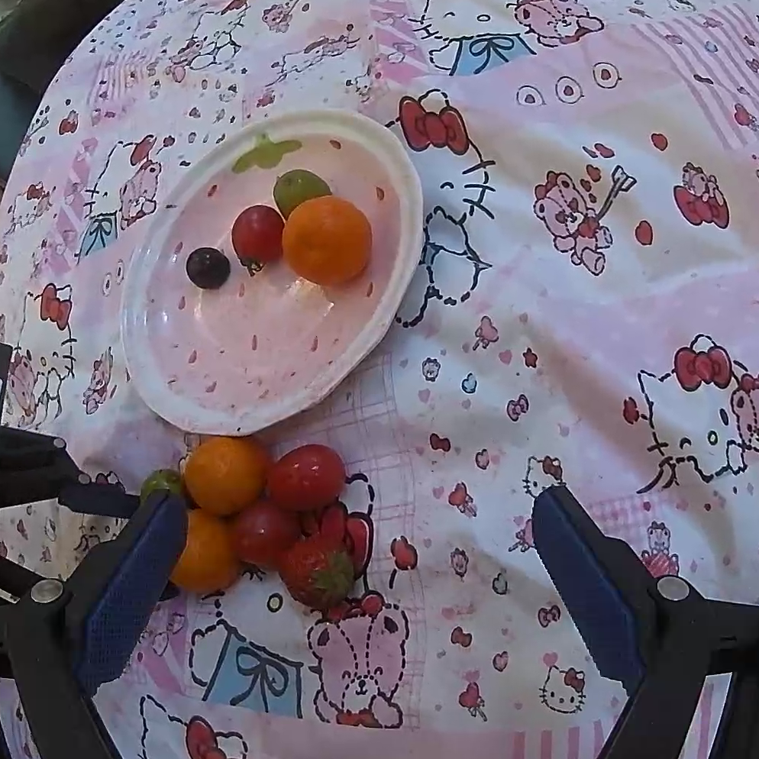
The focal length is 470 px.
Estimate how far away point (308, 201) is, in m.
0.218
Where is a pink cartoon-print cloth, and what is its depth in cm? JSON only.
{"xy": [689, 116], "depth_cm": 15.6}
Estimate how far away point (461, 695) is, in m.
0.142
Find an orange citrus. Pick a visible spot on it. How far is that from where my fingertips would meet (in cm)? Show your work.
Where the fingertips would meet: at (362, 493), depth ≈ 12.9 cm
Orange citrus: at (329, 237), depth ≈ 21.2 cm
Ahead = object depth - fingertip depth = 21.2 - 12.9 = 8.3 cm
Right of the fingertips ≈ -1.5 cm
Down from the fingertips ≈ -9.5 cm
Total distance = sqrt(ahead^2 + right^2 + down^2) = sqrt(8.3^2 + (-1.5)^2 + (-9.5)^2) = 12.7 cm
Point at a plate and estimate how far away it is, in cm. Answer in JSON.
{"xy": [240, 357], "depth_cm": 25.8}
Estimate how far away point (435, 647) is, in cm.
15.7
